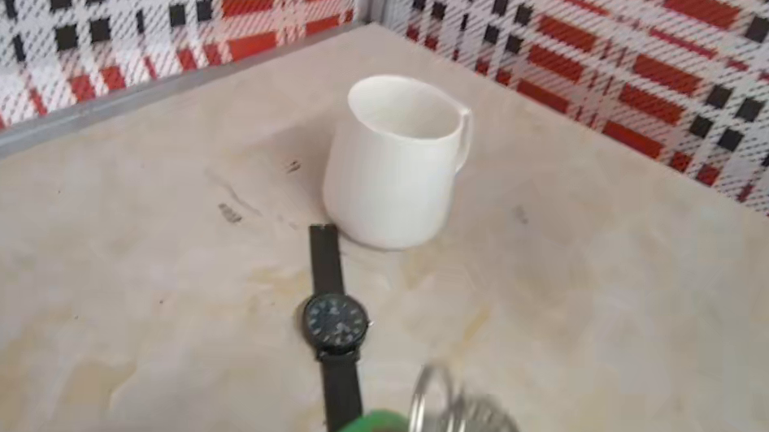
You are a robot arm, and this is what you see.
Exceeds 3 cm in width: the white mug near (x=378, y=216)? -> yes
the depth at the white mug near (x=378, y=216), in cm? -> 37.2 cm
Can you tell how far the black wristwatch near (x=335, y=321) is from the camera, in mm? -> 330 mm
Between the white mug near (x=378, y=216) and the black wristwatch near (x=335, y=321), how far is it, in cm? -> 7.7 cm
